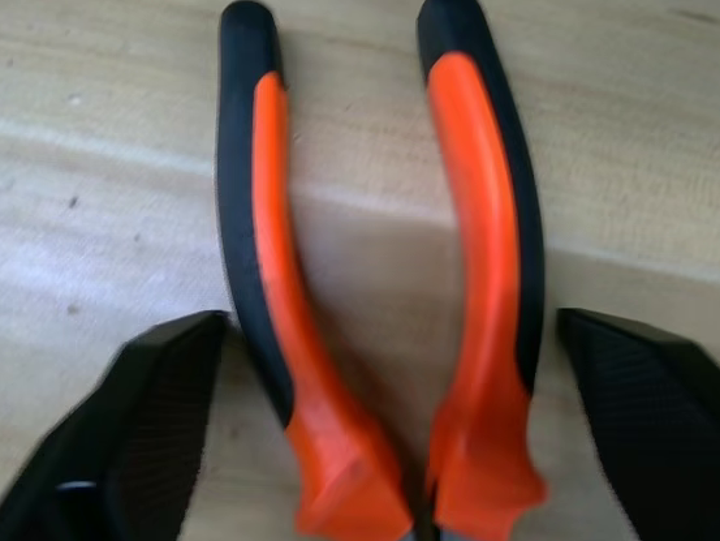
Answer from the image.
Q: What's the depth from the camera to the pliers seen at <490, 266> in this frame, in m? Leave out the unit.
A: 0.095
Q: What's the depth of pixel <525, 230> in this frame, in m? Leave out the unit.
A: 0.096
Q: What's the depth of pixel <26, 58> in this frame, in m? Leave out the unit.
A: 0.110
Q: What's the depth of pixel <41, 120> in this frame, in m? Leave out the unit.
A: 0.108
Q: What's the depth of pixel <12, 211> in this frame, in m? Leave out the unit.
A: 0.105
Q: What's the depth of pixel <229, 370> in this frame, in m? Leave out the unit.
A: 0.103
